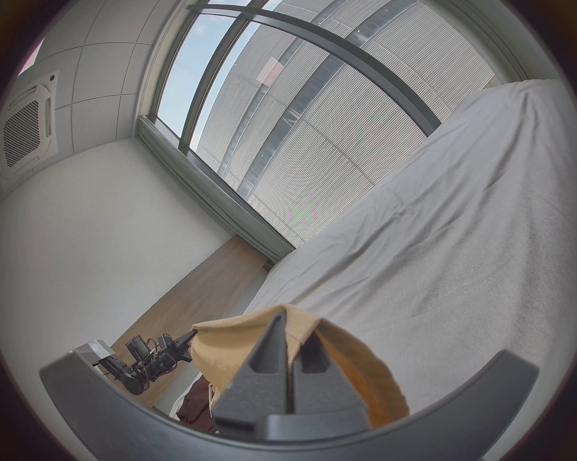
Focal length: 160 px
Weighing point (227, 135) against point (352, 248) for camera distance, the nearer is point (352, 248).
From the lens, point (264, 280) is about 1.35 meters away.
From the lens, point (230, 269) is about 1.21 meters away.
